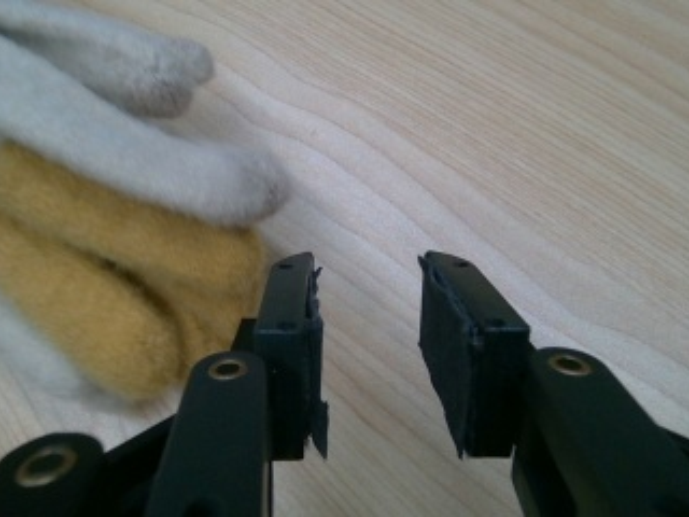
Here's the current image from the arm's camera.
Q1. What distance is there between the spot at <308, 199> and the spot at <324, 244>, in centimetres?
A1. About 1.9 centimetres apart.

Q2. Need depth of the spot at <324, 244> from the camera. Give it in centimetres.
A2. Around 15.9 centimetres.

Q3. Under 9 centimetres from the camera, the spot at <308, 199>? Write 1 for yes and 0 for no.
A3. 0

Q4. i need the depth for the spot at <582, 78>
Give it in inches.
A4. It's about 7.3 inches away.

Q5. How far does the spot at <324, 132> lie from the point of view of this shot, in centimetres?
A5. Looks like 17.7 centimetres.

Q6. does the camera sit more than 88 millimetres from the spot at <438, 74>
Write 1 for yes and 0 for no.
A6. 1

